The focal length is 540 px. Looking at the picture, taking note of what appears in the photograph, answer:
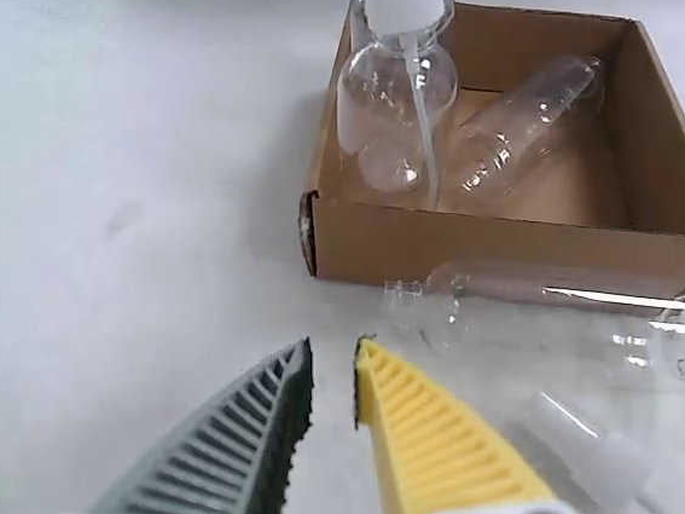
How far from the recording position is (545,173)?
12.39 inches

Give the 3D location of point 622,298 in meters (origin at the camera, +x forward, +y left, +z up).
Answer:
(0.234, -0.121, -0.018)

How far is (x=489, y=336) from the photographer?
0.250 meters

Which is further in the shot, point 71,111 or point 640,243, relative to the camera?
point 71,111

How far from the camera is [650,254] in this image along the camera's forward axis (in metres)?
0.221

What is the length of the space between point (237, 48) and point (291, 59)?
43 millimetres

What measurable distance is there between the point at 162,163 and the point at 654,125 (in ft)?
0.888

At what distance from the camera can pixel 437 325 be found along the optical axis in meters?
0.254

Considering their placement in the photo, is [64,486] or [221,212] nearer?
[64,486]

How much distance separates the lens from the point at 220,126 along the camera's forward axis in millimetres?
347

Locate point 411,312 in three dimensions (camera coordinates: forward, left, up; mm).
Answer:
(257, -33, -26)

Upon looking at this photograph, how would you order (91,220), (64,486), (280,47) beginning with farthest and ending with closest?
1. (280,47)
2. (91,220)
3. (64,486)

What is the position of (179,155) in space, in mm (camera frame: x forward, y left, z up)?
(332, 99, 62)

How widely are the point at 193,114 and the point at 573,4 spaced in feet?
1.017

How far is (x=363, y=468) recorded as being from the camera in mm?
214

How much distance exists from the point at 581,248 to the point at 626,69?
0.471 feet

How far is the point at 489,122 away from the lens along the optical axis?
326 mm

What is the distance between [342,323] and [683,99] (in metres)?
0.274

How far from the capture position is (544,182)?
1.017ft

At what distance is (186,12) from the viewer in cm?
43.3

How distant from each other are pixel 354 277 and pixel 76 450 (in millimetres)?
138

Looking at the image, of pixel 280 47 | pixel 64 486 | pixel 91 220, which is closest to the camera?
pixel 64 486

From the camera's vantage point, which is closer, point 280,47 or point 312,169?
point 312,169
